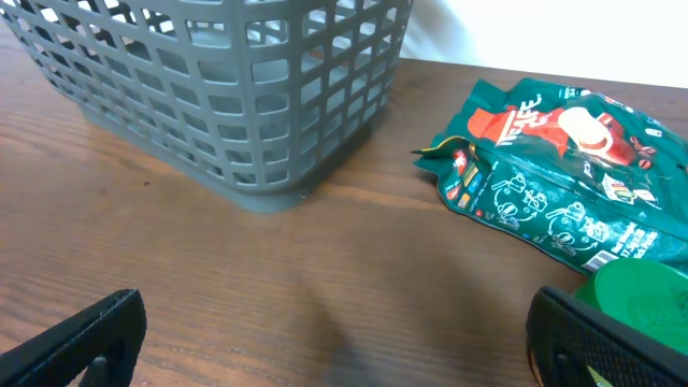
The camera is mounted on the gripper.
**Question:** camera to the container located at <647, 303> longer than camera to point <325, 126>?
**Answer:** No.

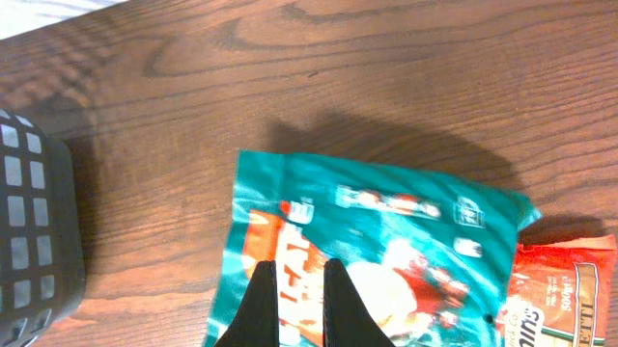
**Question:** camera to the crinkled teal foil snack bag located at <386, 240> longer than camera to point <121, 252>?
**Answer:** No.

